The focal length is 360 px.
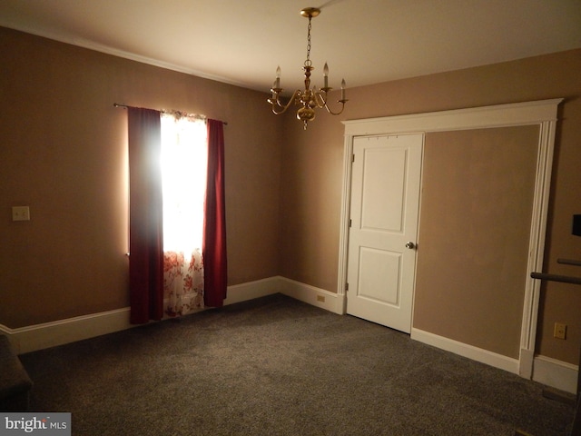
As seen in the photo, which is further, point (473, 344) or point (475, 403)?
point (473, 344)

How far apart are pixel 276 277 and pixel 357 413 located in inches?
107

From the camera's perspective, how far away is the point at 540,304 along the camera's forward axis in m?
2.91

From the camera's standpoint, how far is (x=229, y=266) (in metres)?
4.46

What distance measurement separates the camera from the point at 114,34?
2.88 meters

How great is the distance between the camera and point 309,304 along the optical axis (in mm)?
4609

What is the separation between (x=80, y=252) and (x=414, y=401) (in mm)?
3025

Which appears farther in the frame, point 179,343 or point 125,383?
point 179,343

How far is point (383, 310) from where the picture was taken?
155 inches

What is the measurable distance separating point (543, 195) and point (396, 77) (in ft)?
5.73

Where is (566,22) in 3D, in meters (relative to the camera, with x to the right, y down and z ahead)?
(1.76, -1.25, 2.31)

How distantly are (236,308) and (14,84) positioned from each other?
3032 millimetres

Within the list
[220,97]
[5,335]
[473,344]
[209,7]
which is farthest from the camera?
[220,97]

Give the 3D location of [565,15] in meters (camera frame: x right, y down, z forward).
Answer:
(1.69, -1.24, 2.23)

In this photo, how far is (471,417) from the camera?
245 centimetres

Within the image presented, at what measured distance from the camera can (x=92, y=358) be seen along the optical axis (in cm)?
301

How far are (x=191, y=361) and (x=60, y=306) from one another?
128cm

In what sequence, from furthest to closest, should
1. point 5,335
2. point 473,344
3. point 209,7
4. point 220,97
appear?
1. point 220,97
2. point 473,344
3. point 5,335
4. point 209,7

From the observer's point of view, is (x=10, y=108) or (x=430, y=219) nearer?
(x=10, y=108)

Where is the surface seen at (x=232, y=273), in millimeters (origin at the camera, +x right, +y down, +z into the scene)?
(-718, 695, 4516)

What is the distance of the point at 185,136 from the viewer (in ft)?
12.5

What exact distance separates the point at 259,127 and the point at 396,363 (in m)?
3.12

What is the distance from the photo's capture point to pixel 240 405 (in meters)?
2.46
